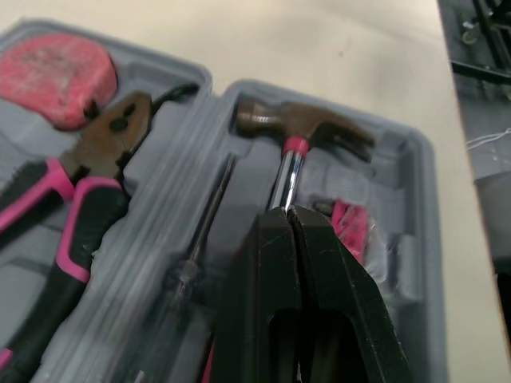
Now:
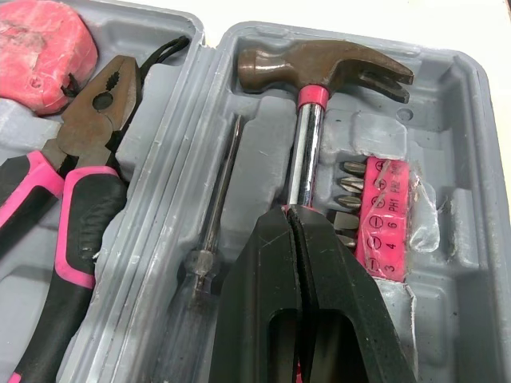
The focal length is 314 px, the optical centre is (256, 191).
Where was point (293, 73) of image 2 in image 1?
[282, 125]
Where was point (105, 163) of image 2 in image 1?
[113, 177]
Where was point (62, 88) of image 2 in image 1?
[84, 109]
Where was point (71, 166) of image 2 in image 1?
[82, 175]
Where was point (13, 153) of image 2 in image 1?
[32, 157]
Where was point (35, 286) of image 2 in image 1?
[31, 276]
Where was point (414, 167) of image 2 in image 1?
[372, 214]
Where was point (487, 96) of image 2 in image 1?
[432, 165]
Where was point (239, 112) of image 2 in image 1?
[233, 151]
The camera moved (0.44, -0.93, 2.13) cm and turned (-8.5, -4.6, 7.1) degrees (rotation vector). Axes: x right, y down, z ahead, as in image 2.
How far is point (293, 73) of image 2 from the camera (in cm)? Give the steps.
Same point in image 1: (282, 125)
Lens distortion: small
With the camera's turn undone = (282, 125) rotated by (8.5, 4.6, -7.1) degrees = (297, 69)
Shift in x = 297 − 293 = 4 px, too small to triangulate
Depth ≈ 13.8 cm
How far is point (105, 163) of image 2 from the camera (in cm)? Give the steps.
Same point in image 1: (113, 177)
Lens distortion: small
With the camera's turn undone = (113, 177) rotated by (8.5, 4.6, -7.1) degrees = (137, 147)
Shift in x = 137 − 105 = 32 px
Pixels from centre = 137 − 256 = -119 px
Depth = (focal length × move right − pixels from centre × move ahead) ÷ shift = (314 × 0.44 − (-119) × 2.13) ÷ 32 = (138.16 − (-253.47)) ÷ 32 = 391.63 ÷ 32 = 12.2 cm
